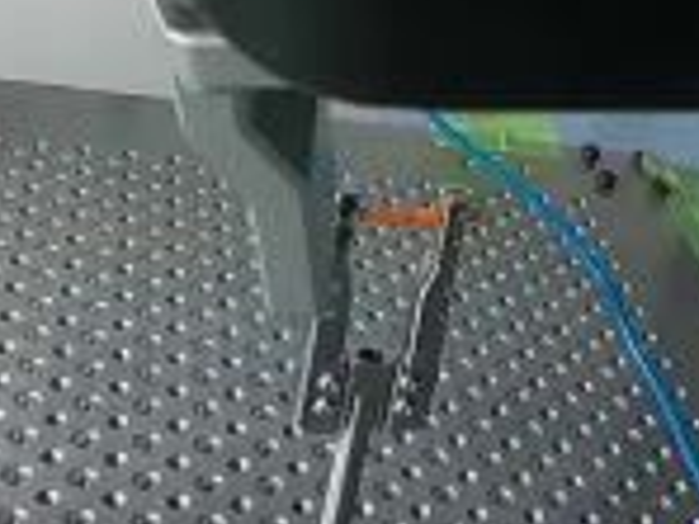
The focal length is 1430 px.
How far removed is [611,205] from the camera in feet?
2.33

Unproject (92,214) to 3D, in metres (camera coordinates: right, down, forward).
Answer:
(-0.108, -0.020, 0.617)

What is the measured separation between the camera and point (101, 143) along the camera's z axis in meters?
0.67

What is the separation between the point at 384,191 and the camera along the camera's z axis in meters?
0.68

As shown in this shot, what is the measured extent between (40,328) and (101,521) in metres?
0.11

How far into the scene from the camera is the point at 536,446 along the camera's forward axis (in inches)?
20.68

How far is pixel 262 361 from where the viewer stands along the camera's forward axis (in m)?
0.54

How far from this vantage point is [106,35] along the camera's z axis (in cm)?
118.1

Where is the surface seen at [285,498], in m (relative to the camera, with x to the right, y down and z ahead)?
(-0.021, 0.078, 0.477)

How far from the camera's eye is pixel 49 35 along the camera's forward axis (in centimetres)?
117.6

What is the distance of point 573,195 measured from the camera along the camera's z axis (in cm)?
71.3

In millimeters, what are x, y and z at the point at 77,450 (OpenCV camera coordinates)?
(-89, 62, 483)

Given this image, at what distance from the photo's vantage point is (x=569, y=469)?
1.691 feet

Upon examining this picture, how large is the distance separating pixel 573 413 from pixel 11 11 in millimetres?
754

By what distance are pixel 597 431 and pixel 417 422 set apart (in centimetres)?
21.4
